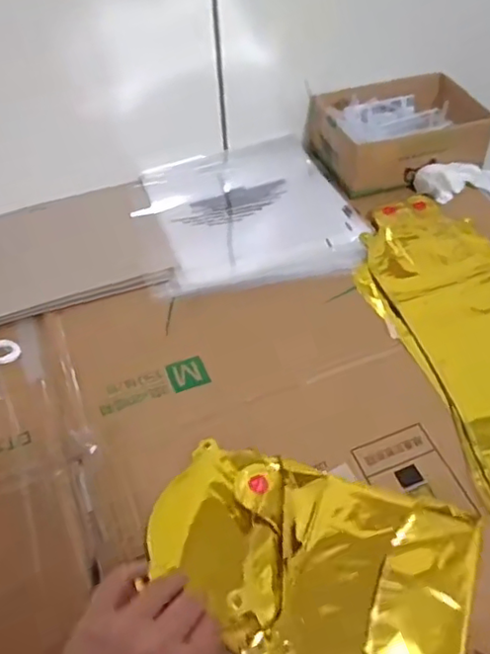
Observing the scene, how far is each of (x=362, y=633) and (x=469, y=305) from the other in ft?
1.045

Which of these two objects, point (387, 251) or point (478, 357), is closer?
point (478, 357)

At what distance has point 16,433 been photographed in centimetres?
51.3

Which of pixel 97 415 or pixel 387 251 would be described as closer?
pixel 97 415

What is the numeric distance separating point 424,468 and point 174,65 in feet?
1.626

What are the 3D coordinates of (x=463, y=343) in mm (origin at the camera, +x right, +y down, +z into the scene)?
(203, 15, 548)

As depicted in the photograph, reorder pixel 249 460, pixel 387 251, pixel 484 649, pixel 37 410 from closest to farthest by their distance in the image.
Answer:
pixel 484 649 < pixel 249 460 < pixel 37 410 < pixel 387 251

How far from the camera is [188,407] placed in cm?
52.4

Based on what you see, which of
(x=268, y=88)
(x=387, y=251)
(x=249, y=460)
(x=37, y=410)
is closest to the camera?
(x=249, y=460)

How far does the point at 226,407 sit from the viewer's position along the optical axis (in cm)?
52.4

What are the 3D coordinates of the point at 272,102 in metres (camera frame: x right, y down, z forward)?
(0.035, -0.275, 0.731)

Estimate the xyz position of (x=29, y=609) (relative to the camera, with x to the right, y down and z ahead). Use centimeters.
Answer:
(-14.4, 18.9, 41.2)

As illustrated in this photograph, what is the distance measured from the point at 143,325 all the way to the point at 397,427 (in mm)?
252

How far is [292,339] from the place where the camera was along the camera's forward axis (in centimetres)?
56.6

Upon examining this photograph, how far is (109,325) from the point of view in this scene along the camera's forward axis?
1.898ft

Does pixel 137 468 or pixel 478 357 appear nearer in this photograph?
pixel 137 468

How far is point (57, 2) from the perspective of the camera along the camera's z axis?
570mm

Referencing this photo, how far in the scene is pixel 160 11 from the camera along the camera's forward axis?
617 millimetres

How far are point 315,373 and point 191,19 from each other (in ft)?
1.302

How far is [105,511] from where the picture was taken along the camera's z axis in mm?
463

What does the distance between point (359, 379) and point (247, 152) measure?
374 mm

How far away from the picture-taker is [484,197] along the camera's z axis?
2.311 ft

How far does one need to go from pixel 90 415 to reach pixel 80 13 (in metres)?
0.387
